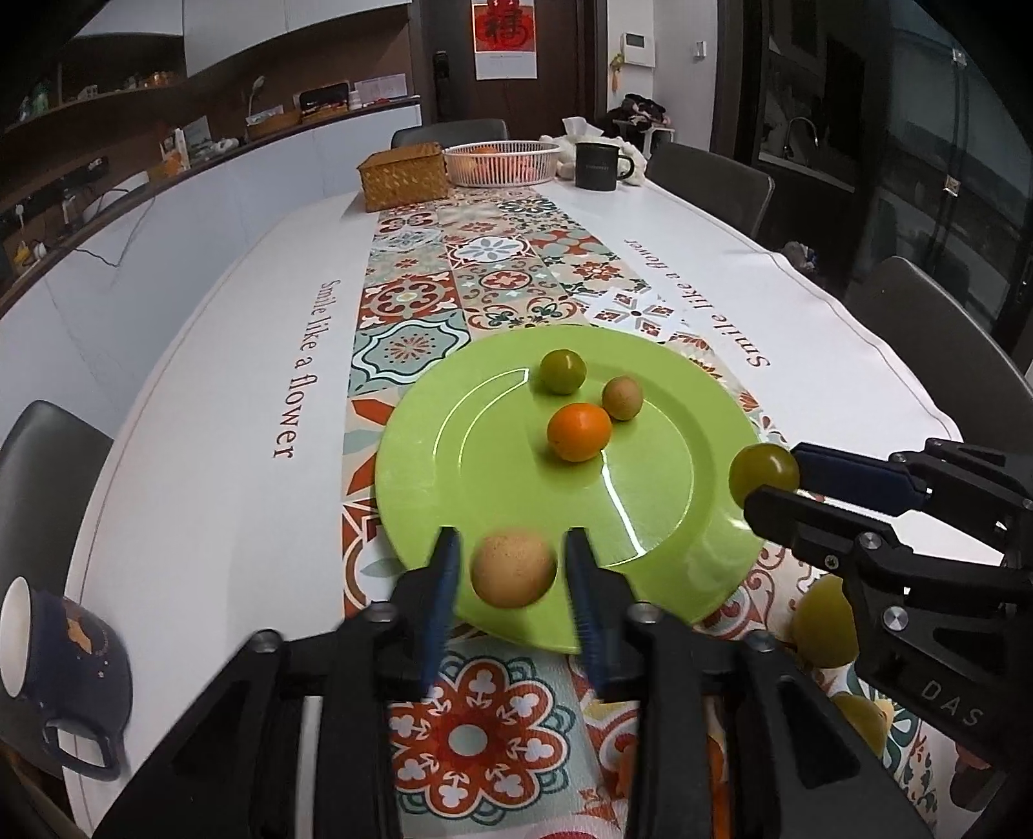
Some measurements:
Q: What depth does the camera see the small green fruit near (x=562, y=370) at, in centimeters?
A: Roughly 23.8 centimeters.
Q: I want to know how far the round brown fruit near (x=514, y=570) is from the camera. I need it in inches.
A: Somewhere near 4.1 inches.
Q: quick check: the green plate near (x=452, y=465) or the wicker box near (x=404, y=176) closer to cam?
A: Going with the green plate.
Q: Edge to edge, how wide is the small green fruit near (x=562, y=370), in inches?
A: Just about 1.2 inches.
